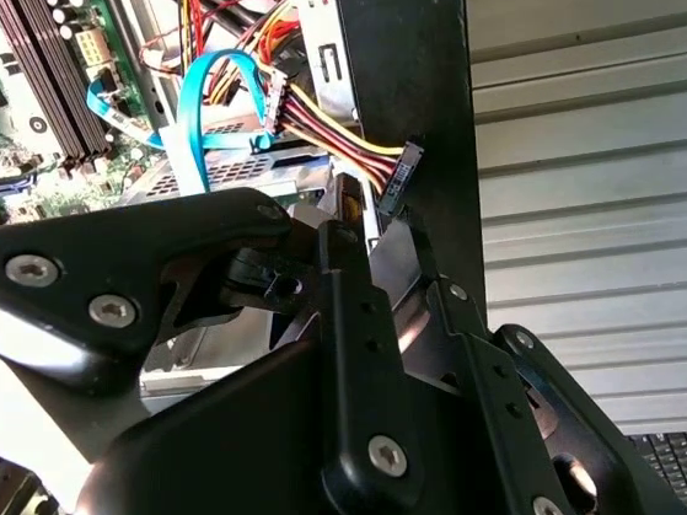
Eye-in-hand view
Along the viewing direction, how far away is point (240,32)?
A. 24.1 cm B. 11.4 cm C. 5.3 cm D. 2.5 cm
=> A. 24.1 cm
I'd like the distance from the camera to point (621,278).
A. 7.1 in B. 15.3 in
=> B. 15.3 in
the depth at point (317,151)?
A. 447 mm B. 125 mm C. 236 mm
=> C. 236 mm
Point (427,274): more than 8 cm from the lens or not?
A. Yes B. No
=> A. Yes
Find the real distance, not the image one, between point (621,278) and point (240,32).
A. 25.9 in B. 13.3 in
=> B. 13.3 in
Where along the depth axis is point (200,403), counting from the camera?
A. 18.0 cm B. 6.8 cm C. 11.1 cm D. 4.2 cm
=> B. 6.8 cm
